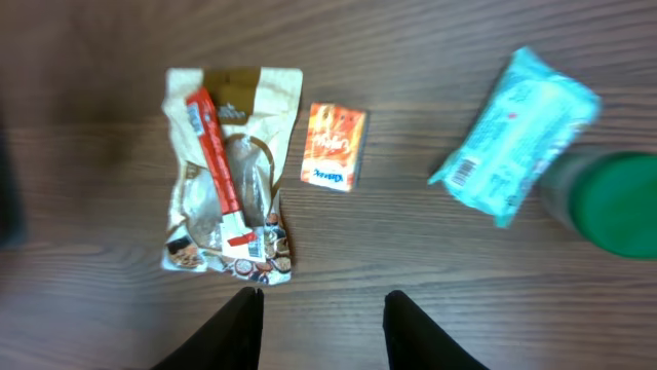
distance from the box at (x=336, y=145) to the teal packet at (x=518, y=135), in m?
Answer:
0.151 metres.
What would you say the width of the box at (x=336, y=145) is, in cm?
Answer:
5.2 centimetres.
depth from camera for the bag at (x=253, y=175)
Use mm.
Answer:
342 millimetres.
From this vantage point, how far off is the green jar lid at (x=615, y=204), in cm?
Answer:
20.3 centimetres.
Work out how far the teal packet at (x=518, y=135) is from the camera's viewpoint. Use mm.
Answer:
266 millimetres.
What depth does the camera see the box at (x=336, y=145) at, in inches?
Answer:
12.1 inches.
